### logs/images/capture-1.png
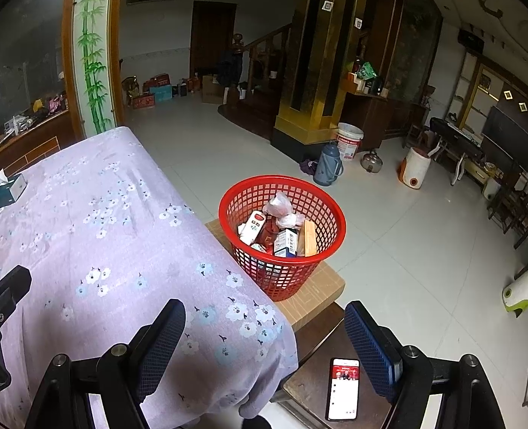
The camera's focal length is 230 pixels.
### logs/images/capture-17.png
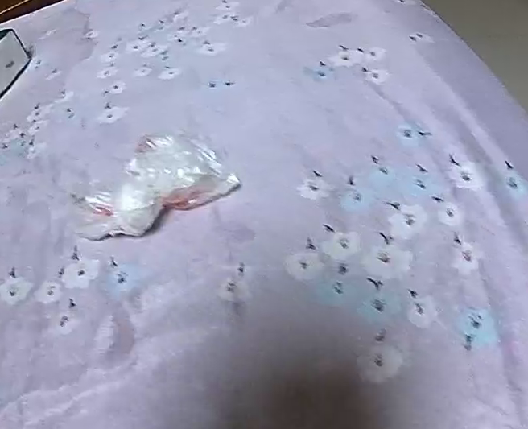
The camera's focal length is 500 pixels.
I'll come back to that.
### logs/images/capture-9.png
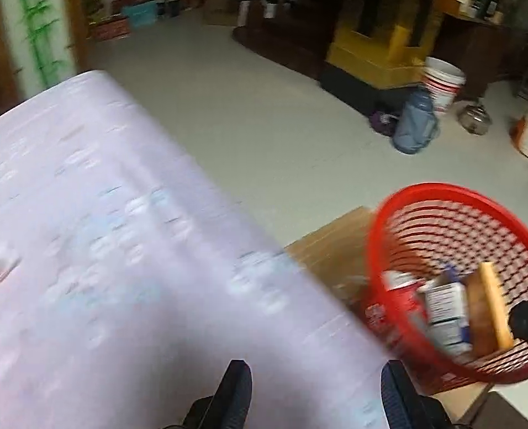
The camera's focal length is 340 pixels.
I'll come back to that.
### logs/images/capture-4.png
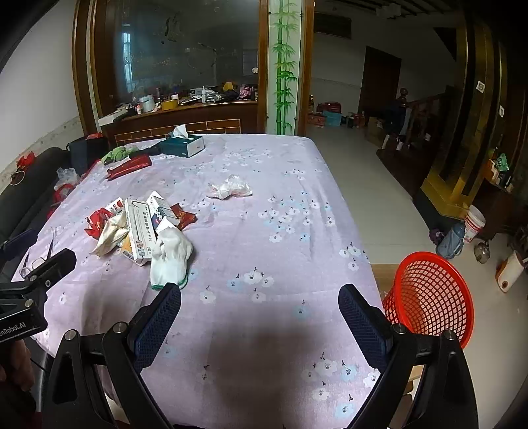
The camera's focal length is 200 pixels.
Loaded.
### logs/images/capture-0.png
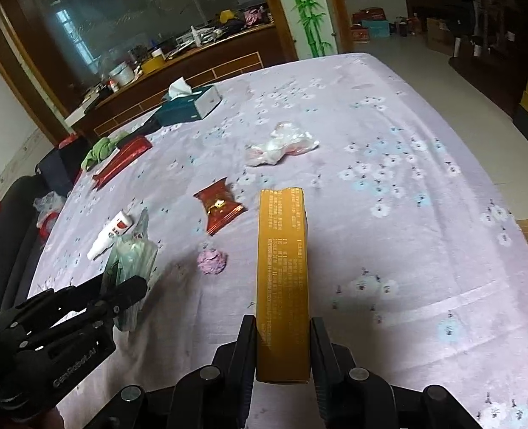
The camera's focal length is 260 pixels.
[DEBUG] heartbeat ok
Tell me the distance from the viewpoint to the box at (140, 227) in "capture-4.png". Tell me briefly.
The depth is 30.5cm.

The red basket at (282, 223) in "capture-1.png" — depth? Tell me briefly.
I'd say 44.3cm.

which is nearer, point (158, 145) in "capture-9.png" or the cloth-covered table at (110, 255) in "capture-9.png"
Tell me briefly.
The cloth-covered table at (110, 255) in "capture-9.png" is closer to the camera.

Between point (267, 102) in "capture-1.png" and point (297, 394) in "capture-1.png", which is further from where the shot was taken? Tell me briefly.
It's point (267, 102) in "capture-1.png".

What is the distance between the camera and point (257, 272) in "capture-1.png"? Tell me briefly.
I'd say 35.7cm.

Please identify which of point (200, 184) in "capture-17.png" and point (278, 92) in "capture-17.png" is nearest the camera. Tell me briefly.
The nearer one is point (200, 184) in "capture-17.png".

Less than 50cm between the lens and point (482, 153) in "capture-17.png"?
Yes.

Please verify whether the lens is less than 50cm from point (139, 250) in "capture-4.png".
Yes.

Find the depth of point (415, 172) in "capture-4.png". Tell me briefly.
199.3cm, roughly.

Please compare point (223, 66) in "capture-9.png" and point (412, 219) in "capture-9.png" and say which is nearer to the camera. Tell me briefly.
Point (412, 219) in "capture-9.png" is closest.

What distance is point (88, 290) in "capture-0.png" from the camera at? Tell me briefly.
17.1cm.

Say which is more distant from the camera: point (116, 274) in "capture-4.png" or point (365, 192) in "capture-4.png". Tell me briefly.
Point (365, 192) in "capture-4.png", I'd say.

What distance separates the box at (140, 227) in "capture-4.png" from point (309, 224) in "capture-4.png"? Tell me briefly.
Straight line: 31.3cm.

